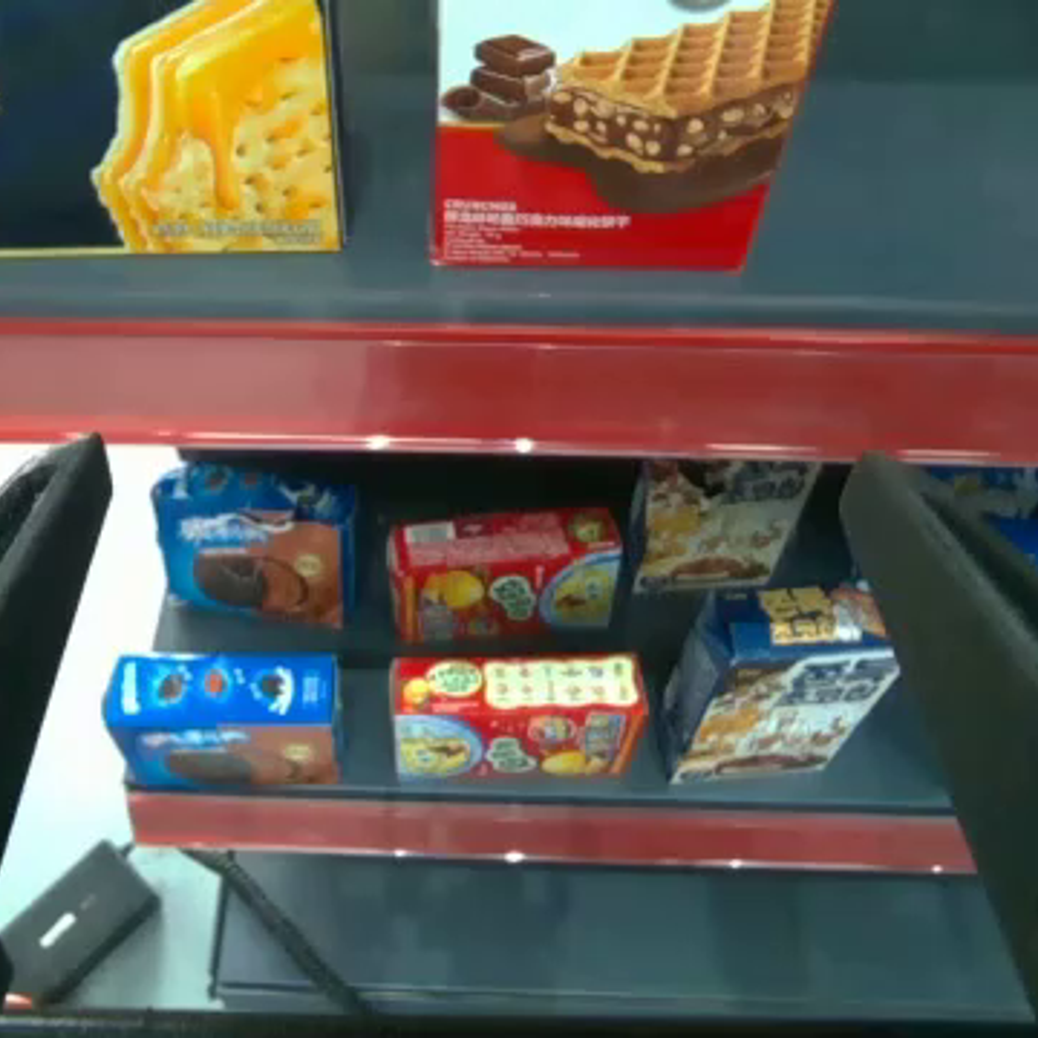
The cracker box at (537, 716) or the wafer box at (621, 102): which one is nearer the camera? wafer box
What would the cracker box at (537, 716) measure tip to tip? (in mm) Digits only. 145
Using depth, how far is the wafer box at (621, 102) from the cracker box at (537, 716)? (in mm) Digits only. 385
